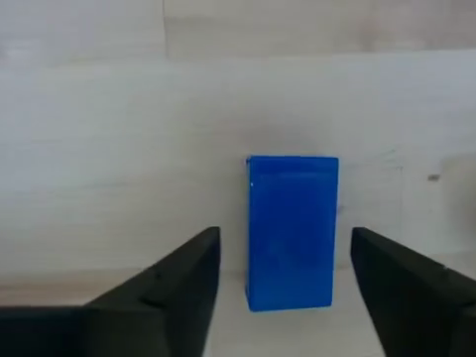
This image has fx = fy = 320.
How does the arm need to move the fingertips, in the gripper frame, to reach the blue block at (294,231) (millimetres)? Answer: 3 millimetres to the right; 1 millimetre up; 3 millimetres forward
